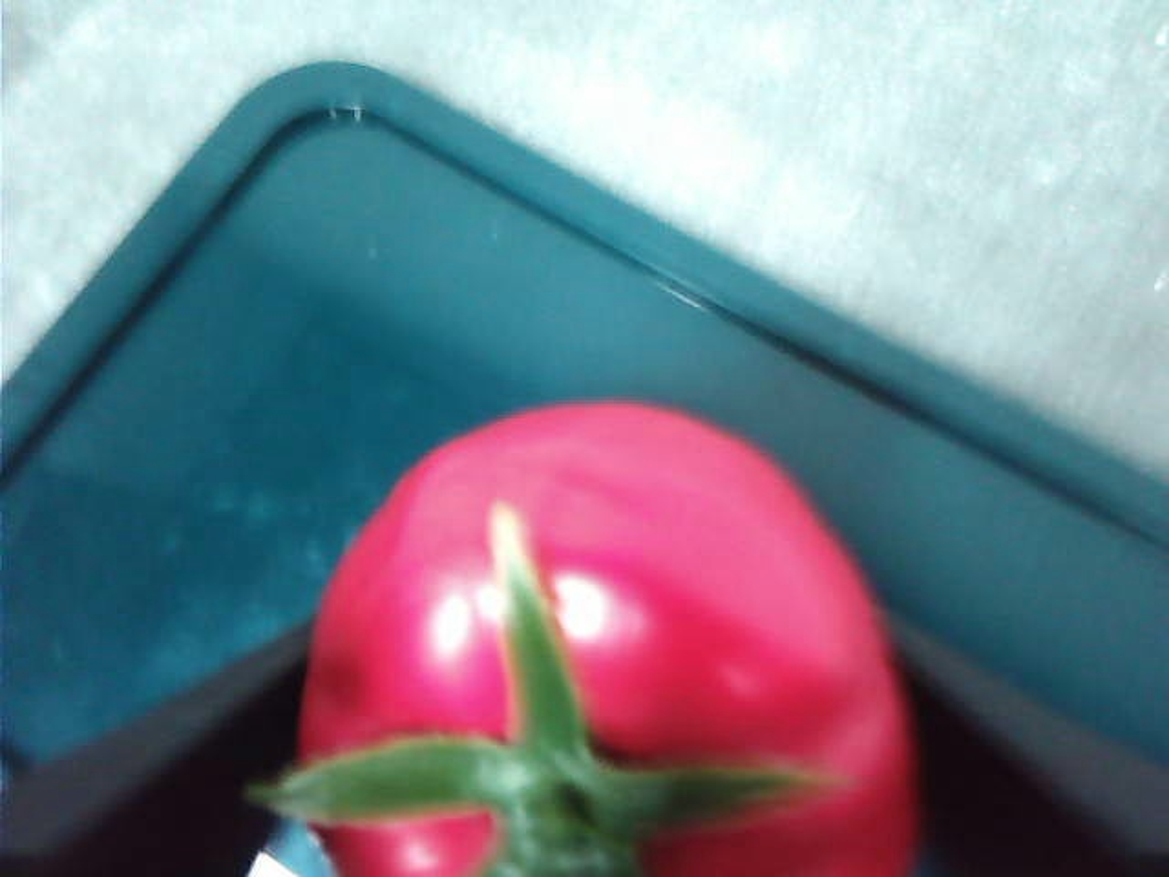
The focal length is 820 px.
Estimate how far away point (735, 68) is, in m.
0.175
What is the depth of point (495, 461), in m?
0.086
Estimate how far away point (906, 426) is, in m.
0.152
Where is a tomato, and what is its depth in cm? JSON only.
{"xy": [720, 638], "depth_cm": 7.5}
